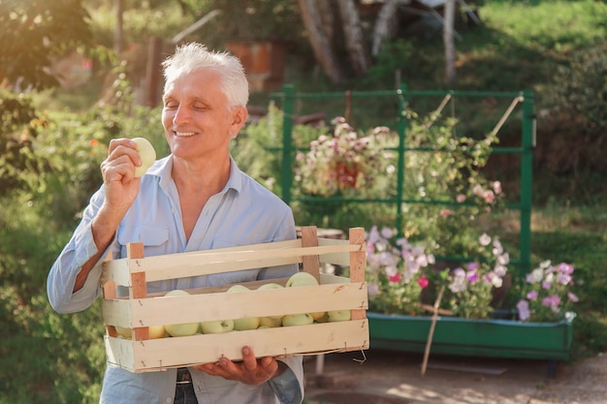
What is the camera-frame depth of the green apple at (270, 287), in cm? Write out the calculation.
Opposite edges: (272, 282), (271, 324)
True span parallel to the image plane ≈ 9.9 cm
Span in pixels = √((272 - 271)² + (324 - 282)²) = 42 px
Focal length ≈ 1000 px
Distance from the camera = focal length · true span / span in pixels = 1000 · 9.9 / 42 = 235.7 cm
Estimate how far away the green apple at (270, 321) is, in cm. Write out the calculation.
Opposite edges: (259, 322), (281, 321)
True span parallel to the image plane ≈ 5.3 cm
Span in pixels = √((281 - 259)² + (322 - 321)²) = 22 px
Distance from the camera = focal length · true span / span in pixels = 1000 · 5.3 / 22 = 240.9 cm
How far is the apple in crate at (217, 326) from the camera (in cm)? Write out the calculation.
Opposite edges: (200, 328), (234, 325)
True span parallel to the image plane ≈ 7.6 cm
Span in pixels = √((234 - 200)² + (328 - 325)²) = 34 px
Distance from the camera = focal length · true span / span in pixels = 1000 · 7.6 / 34 = 223.5 cm
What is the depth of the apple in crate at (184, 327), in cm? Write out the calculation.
Opposite edges: (181, 289), (181, 336)
True span parallel to the image plane ≈ 10.6 cm
Span in pixels = 336 - 289 = 47 px
Distance from the camera = focal length · true span / span in pixels = 1000 · 10.6 / 47 = 225.5 cm
